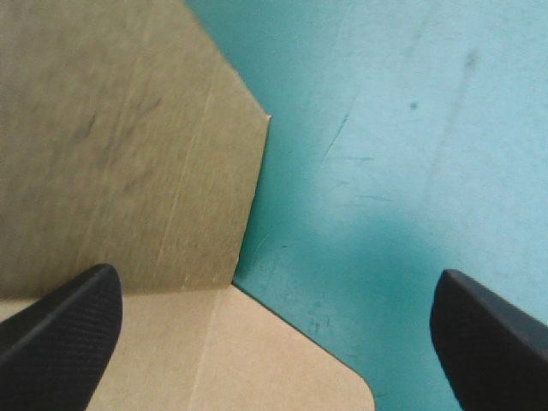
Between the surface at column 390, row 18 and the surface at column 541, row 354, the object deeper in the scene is the surface at column 390, row 18.
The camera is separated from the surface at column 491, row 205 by 219 mm.
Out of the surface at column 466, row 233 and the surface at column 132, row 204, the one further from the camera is the surface at column 466, row 233.
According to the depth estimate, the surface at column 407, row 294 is 225 mm from the camera.
